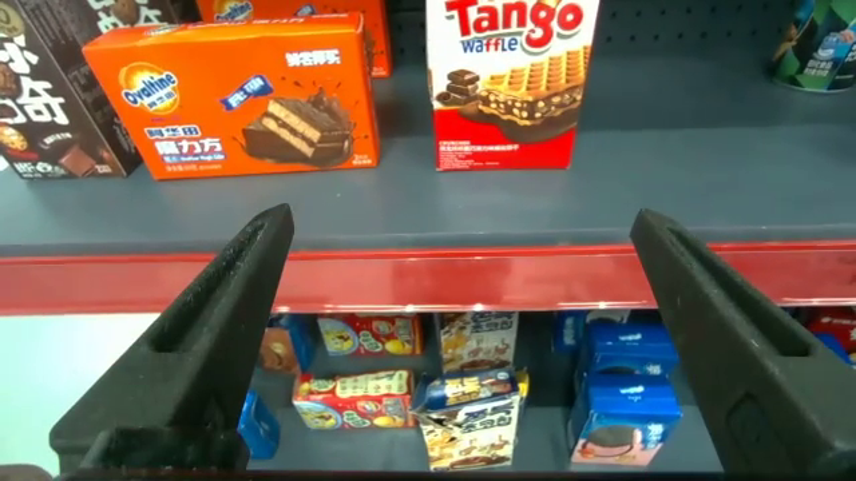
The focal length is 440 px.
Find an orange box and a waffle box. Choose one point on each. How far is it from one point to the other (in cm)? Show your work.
Orange box: pixel (234, 96), depth ≈ 29.3 cm
Waffle box: pixel (507, 80), depth ≈ 27.6 cm
Gap in the image plane ≈ 18.1 cm
Depth gap = 29.3 − 27.6 = 1.7 cm
Total distance = √(gap in the image plane² + depth gap²) = √(18.1² + 1.7²) = 18.2 cm
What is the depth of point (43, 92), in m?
0.31
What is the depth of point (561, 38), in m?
0.26
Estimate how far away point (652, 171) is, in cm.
31.1
